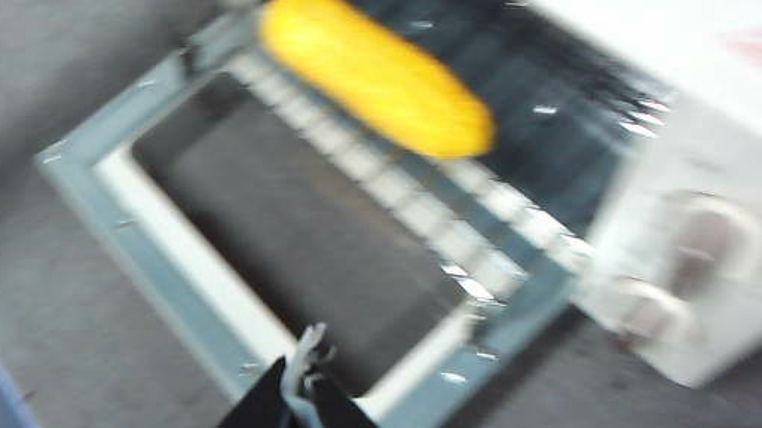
is the corn thinner than 83 millimetres across yes
